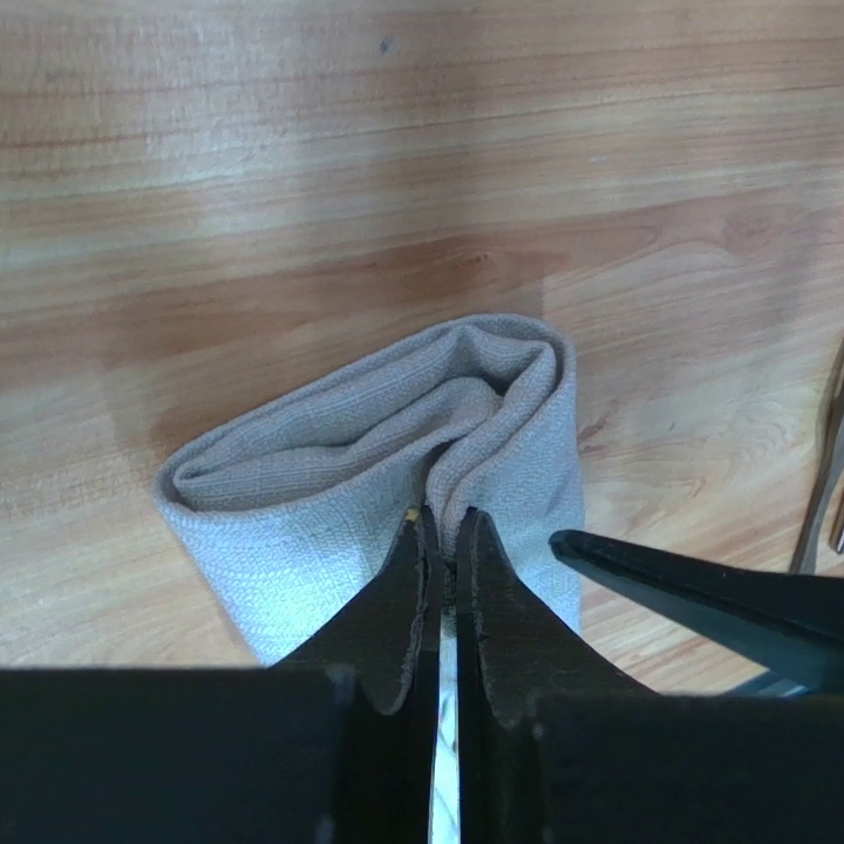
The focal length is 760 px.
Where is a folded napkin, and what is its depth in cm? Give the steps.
Position in the image: (381, 461)
Edge pixels: (162, 513), (577, 466)
Apparent size = sqrt((577 - 162)^2 + (513 - 466)^2) = 418 px
Real size: about 8.9 cm
Distance = focal length * real size / apparent size = 760 * 8.9 / 418 = 16.2 cm
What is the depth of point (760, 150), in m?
0.19
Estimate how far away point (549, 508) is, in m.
0.17
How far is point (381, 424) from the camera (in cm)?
16.6
